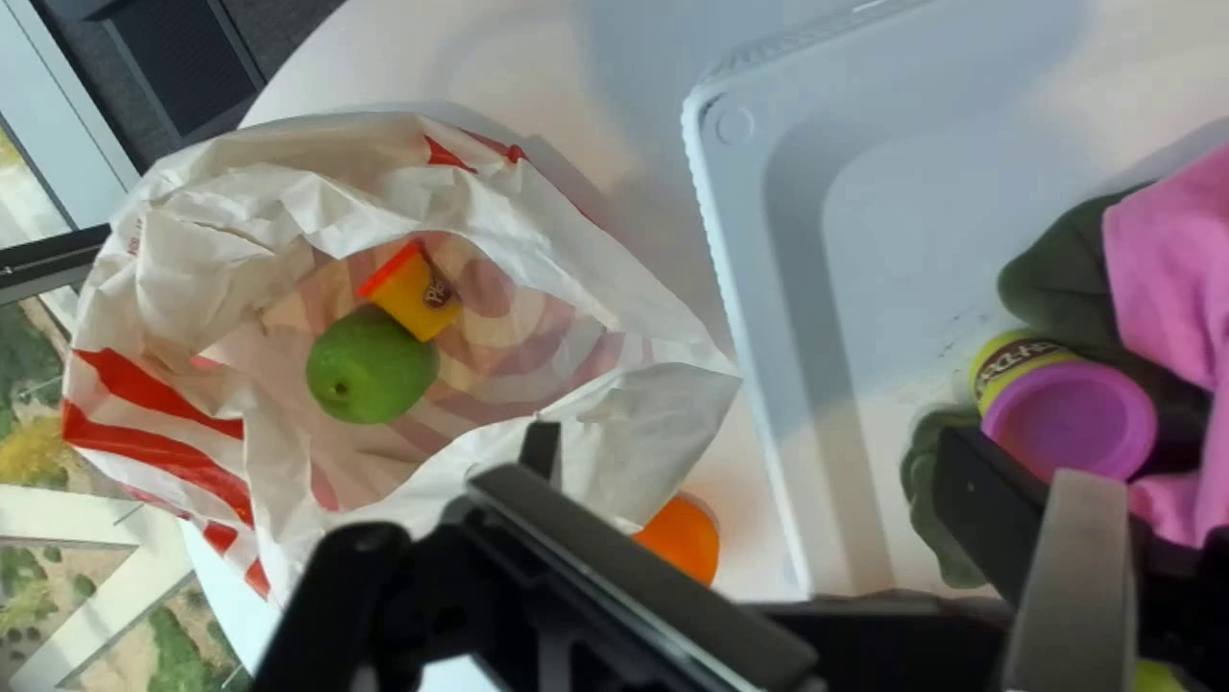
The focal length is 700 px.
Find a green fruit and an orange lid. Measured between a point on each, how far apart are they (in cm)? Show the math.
Green fruit: pixel (373, 370), depth ≈ 47.3 cm
Orange lid: pixel (391, 271), depth ≈ 46.7 cm
Offset across the image ≈ 6.7 cm
Depth offset = 47.3 - 46.7 = 0.6 cm
Distance = √(offset across the image² + depth offset²) = √(6.7² + 0.6²) = 6.7 cm
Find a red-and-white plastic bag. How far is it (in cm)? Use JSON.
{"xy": [181, 279], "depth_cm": 39.3}
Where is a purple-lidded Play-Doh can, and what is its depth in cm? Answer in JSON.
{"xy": [1070, 423], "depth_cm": 24.0}
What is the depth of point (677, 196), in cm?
43.4
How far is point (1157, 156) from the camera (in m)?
0.24
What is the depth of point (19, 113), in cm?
138.9
